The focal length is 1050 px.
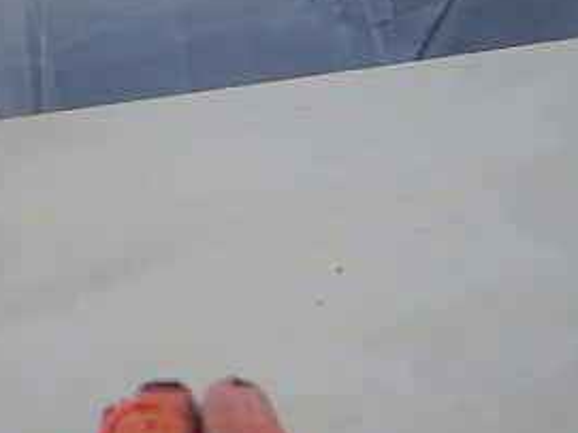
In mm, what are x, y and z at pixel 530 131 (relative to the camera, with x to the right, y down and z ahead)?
(133, -48, 598)

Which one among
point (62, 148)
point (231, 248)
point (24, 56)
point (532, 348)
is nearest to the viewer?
point (532, 348)

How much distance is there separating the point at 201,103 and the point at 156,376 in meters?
0.275

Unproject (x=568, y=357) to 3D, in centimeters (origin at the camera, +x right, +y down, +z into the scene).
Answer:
(10.9, 5.5, 43.0)

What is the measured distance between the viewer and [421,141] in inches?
23.63

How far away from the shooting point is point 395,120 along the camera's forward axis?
2.059 ft

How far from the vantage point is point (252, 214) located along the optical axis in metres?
0.548

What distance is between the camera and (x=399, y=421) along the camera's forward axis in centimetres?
40.6

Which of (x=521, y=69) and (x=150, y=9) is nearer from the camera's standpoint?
(x=521, y=69)

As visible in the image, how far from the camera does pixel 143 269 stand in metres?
0.511

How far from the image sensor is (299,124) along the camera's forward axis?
63.5cm

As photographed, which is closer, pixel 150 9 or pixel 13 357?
pixel 13 357

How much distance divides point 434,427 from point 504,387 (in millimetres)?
36

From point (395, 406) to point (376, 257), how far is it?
104 millimetres

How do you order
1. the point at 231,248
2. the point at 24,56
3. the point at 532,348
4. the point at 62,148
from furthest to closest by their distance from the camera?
the point at 24,56 > the point at 62,148 > the point at 231,248 > the point at 532,348

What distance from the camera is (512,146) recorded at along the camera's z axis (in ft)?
1.921

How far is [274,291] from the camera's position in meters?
0.486

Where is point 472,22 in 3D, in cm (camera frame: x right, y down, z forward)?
(13.3, -14.2, 78.0)

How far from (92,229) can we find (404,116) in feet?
0.663

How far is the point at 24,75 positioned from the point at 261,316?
0.365m

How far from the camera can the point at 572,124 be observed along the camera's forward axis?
601mm

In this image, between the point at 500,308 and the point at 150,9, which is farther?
the point at 150,9

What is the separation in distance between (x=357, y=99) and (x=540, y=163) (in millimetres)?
136
